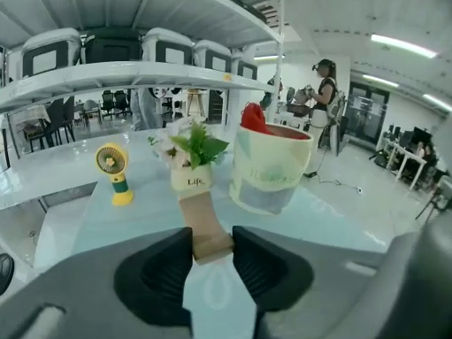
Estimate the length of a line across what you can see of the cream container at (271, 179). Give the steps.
Physical size: about 15.4 cm
Edges: (233, 151), (299, 181)
Apparent size = sqrt((299 - 233)^2 + (181 - 151)^2) = 72 px
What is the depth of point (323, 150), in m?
2.801
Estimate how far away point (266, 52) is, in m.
3.494
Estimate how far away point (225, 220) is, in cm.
28.1
